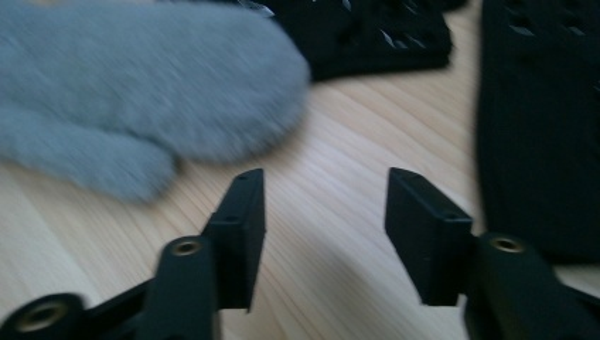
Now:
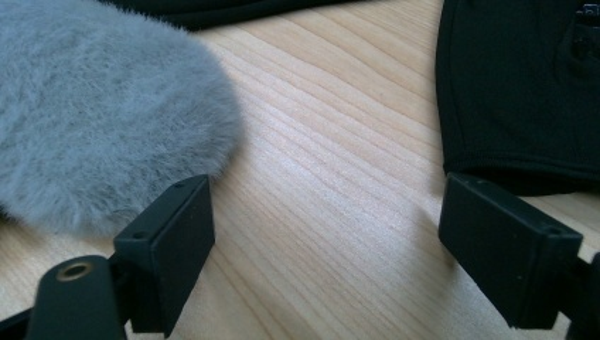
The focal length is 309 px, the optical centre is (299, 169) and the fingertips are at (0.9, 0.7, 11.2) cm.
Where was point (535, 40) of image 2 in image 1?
[562, 126]
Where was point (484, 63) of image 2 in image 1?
[520, 146]
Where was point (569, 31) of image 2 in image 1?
[591, 119]
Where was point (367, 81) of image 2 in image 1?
[413, 154]
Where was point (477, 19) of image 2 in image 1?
[513, 103]
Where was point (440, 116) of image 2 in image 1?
[483, 194]
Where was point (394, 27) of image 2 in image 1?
[435, 102]
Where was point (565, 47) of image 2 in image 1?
[587, 135]
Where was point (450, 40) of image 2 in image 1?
[489, 122]
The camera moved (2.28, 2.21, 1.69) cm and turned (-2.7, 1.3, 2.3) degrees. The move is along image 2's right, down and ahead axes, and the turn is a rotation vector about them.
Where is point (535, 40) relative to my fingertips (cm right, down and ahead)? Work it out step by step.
Same point in image 1: (562, 126)
Lens distortion: small
Corrected for the turn = (562, 126) rotated by (2.7, -1.3, -2.3) degrees = (550, 102)
Disparity in y = 102 - 40 = 62 px
Pixels from centre = 102 - 169 = -67 px
Depth = (focal length * move down - pixels from centre * move ahead) / disparity = (309 * 2.21 - (-67) * 1.69) / 62 = (682.89 - (-113.23)) / 62 = 796.12 / 62 = 12.8 cm
Right of the camera = (x - centre x) * depth / focal length = (535 - 299) * 12.8 / 309 = 9.8 cm
Down from the camera = (y - centre y) * depth / focal length = (40 - 169) * 12.8 / 309 = -5.3 cm
Offset = (right, down, depth) - fingertips = (9.8, -5.3, 12.8) - (0.9, 0.7, 11.2) = (8.9, -6.0, 1.6) cm
If I closed now, would that point be between the fingertips? no
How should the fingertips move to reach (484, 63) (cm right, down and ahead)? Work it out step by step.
Same point in image 1: (520, 146)
Lens distortion: small
Corrected for the turn = (520, 146) rotated by (2.7, -1.3, -2.3) degrees = (509, 123)
Disparity in y = 123 - 63 = 60 px
Pixels from centre = 123 - 169 = -46 px
Depth = (focal length * move down - pixels from centre * move ahead) / disparity = (309 * 2.21 - (-46) * 1.69) / 60 = (682.89 - (-77.74)) / 60 = 760.63 / 60 = 12.7 cm
Right of the camera = (x - centre x) * depth / focal length = (484 - 299) * 12.7 / 309 = 7.6 cm
Down from the camera = (y - centre y) * depth / focal length = (63 - 169) * 12.7 / 309 = -4.4 cm
Offset = (right, down, depth) - fingertips = (7.6, -4.4, 12.7) - (0.9, 0.7, 11.2) = (6.7, -5.1, 1.5) cm
If I closed now, would that point be between the fingertips? no
